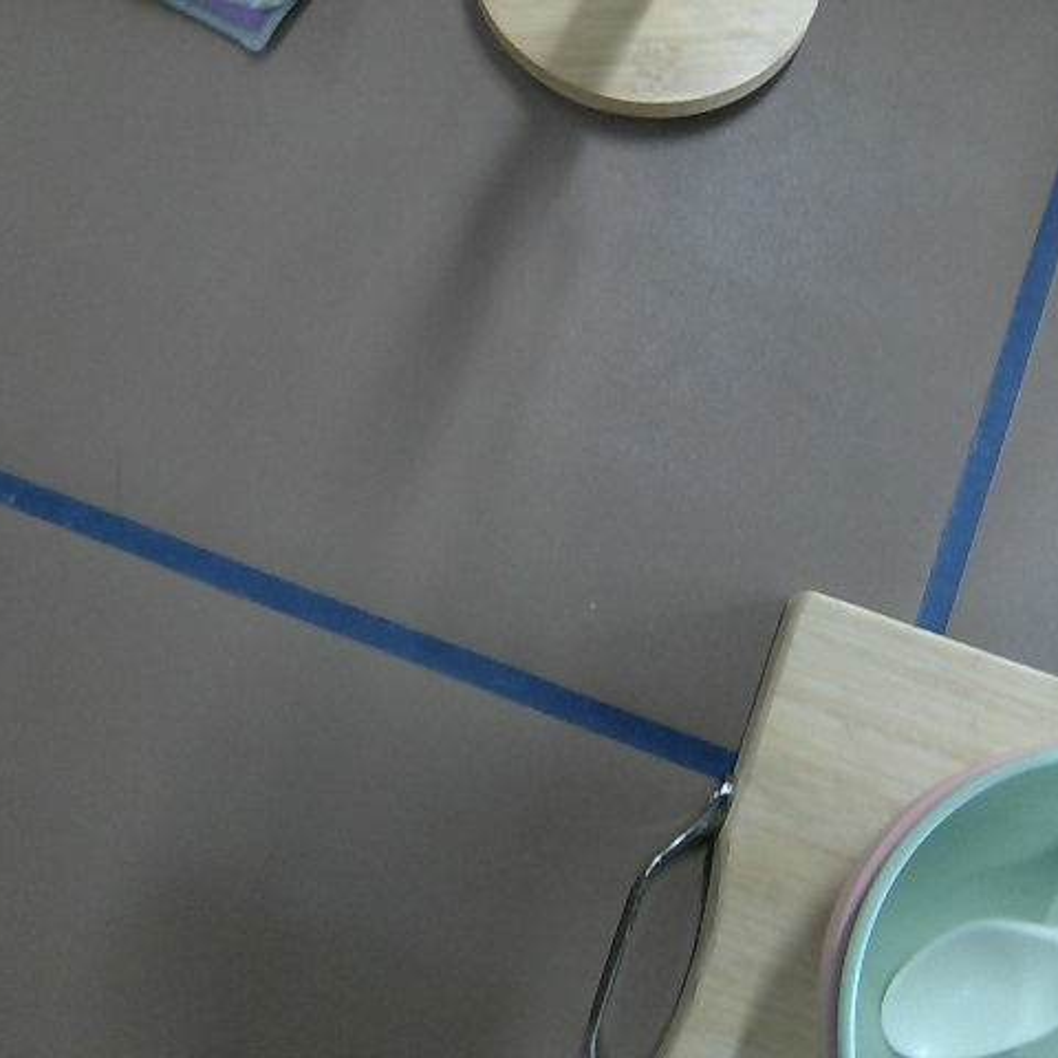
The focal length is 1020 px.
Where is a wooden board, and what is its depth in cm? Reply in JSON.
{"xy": [627, 56], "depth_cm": 35.7}
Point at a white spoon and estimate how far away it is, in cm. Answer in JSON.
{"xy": [999, 981], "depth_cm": 26.3}
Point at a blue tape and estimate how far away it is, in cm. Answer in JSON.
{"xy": [959, 534], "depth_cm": 34.2}
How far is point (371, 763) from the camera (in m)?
0.313
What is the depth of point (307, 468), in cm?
33.0
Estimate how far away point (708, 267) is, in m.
0.355
